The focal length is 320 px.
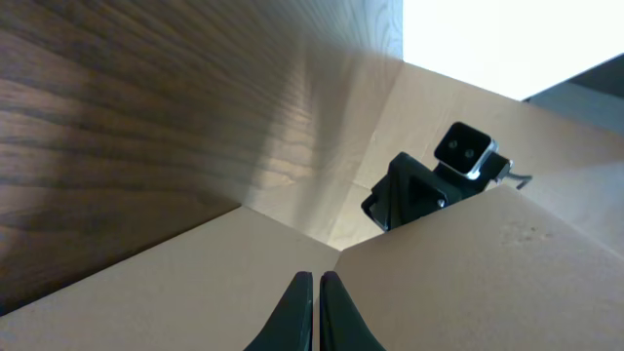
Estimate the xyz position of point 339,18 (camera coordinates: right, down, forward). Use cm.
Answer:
(2.6, -16.1, 32.0)

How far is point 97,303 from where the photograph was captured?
0.134m

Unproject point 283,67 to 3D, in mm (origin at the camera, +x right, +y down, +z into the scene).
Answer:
(-25, -86, 252)

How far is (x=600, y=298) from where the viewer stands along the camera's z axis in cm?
10.0

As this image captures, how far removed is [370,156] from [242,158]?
0.816 meters

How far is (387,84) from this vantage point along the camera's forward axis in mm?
846

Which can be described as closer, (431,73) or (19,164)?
(19,164)

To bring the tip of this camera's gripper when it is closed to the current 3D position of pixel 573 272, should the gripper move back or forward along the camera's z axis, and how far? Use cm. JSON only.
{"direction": "forward", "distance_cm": 1.7}

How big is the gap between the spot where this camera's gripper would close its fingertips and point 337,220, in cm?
95.3

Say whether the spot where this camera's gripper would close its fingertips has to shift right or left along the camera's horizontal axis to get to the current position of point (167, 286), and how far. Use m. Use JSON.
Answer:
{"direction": "left", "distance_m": 0.073}

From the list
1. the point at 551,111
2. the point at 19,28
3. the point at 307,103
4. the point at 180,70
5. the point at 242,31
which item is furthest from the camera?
the point at 551,111

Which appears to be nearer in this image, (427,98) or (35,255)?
(35,255)

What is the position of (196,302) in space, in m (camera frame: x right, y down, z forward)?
(-0.058, 0.062, 0.153)

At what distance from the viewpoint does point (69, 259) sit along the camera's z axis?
5.40 inches

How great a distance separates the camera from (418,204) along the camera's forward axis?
0.252 metres

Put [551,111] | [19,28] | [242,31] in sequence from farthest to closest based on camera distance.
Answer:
[551,111]
[242,31]
[19,28]

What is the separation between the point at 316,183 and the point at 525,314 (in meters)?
0.448

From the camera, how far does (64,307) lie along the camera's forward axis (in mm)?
129

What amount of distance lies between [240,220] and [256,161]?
55 mm

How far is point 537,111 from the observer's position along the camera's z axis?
39.15 inches

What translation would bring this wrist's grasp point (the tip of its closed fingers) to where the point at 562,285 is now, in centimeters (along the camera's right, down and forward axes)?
(8.8, 0.5, 1.5)

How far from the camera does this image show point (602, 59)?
0.646 meters

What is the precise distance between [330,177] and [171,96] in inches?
19.71

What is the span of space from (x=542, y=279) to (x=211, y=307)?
143 mm

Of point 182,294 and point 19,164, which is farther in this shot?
point 182,294

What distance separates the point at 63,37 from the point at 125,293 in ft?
0.355

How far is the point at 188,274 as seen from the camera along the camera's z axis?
172 mm
